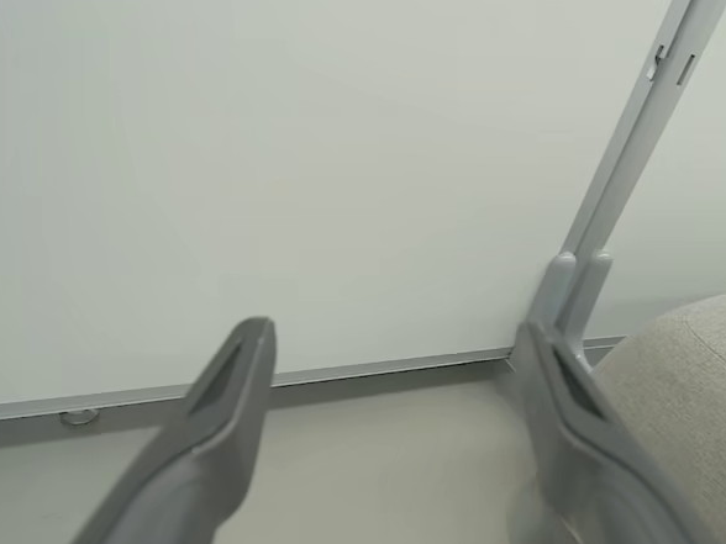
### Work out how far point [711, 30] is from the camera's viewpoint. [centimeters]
Roughly 66.3 cm

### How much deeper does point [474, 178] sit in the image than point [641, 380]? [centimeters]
Roughly 15.1 cm

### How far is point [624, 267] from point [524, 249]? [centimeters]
Roughly 20.0 cm

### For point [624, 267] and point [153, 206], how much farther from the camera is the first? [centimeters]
Roughly 31.8 cm

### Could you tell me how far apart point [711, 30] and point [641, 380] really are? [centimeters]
Roughly 42.8 cm

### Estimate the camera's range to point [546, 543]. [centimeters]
Roughly 65.0 cm

